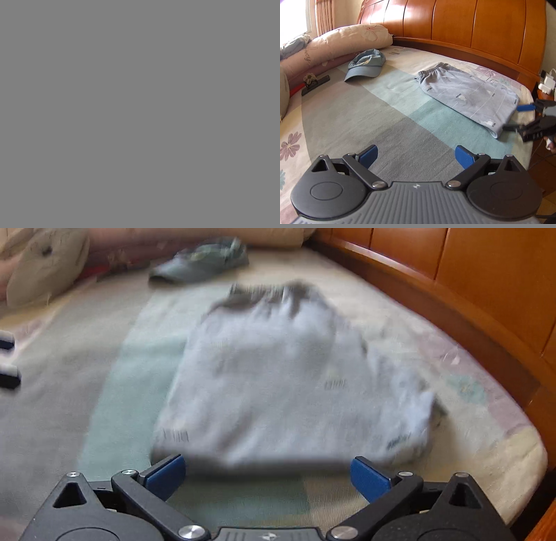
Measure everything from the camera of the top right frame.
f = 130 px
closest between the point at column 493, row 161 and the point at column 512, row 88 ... The point at column 493, row 161
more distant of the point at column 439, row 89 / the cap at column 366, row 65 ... The cap at column 366, row 65
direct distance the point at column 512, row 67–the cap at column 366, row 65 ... 63.8 cm
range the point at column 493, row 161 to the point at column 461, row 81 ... 33.5 cm
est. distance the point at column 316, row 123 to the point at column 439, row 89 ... 35.9 cm
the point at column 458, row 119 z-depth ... 28.0 cm
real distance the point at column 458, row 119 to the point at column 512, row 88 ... 31.7 cm
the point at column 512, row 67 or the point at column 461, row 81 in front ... The point at column 461, row 81
